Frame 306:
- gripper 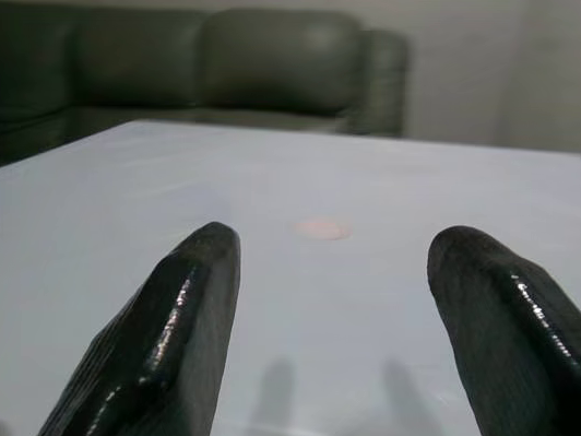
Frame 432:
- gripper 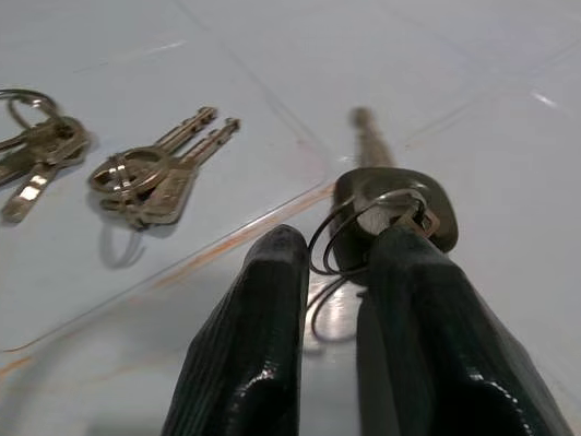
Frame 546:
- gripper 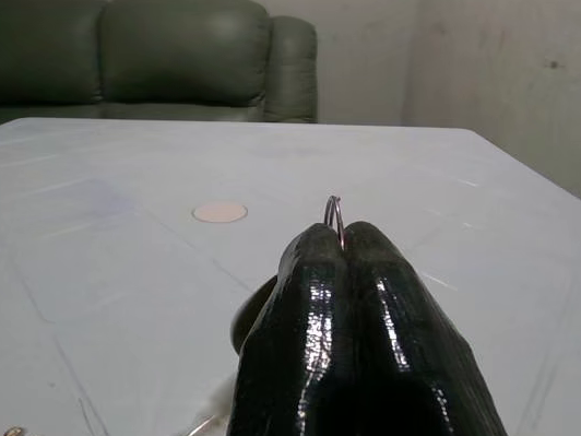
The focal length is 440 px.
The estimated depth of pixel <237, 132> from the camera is 80 cm.
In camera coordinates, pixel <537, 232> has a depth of 39 cm.
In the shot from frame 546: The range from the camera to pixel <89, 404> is 20 cm.
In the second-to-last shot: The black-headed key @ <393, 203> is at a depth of 13 cm.
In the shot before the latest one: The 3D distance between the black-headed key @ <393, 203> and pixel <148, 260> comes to 7 cm.
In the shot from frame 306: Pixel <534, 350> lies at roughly 6 cm from the camera.
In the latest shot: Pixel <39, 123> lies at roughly 81 cm from the camera.
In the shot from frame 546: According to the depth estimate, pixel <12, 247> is 33 cm from the camera.
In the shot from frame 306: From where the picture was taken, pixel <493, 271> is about 7 cm away.
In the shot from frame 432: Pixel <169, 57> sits 19 cm from the camera.
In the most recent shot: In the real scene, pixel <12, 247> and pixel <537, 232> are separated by 43 cm, point to point.
